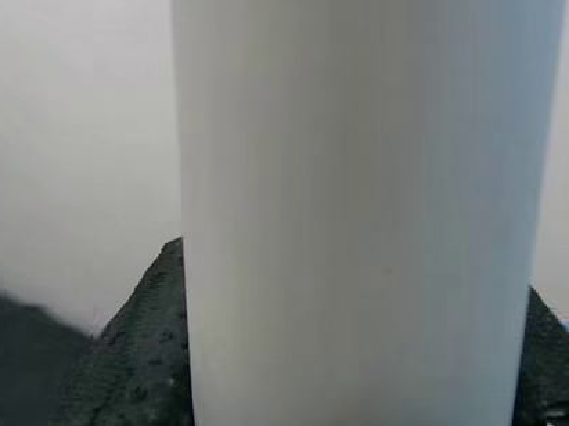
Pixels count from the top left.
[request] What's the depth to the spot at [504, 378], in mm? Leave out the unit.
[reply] 59
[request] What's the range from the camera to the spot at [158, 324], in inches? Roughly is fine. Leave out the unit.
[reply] 3
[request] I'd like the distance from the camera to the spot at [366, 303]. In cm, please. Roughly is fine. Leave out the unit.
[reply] 5
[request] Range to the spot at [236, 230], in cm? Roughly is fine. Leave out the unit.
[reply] 5
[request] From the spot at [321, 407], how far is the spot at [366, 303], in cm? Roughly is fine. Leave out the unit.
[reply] 1
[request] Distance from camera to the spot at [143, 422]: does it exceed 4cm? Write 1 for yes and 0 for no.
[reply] 1
